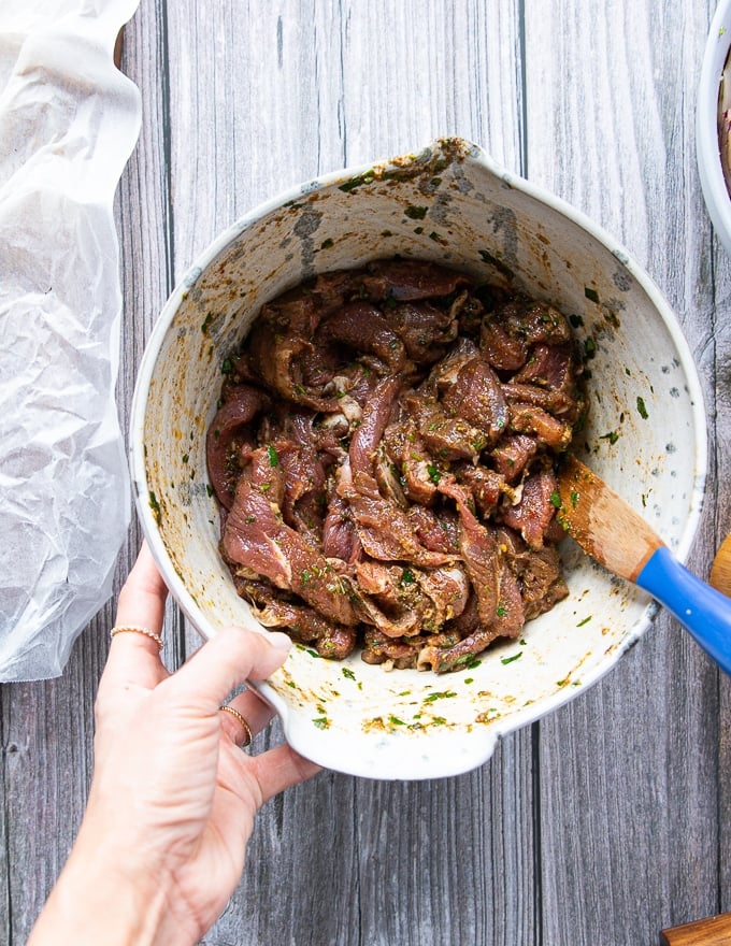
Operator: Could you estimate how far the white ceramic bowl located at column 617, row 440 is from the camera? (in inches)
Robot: 21.8in
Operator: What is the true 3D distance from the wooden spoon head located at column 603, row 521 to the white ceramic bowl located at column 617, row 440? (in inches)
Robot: 1.7in
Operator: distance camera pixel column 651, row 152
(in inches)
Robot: 23.9in
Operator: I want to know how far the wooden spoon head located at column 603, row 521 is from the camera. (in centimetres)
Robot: 53.0cm
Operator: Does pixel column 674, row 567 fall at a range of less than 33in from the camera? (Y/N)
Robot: Y
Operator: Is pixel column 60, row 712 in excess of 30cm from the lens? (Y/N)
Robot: Y
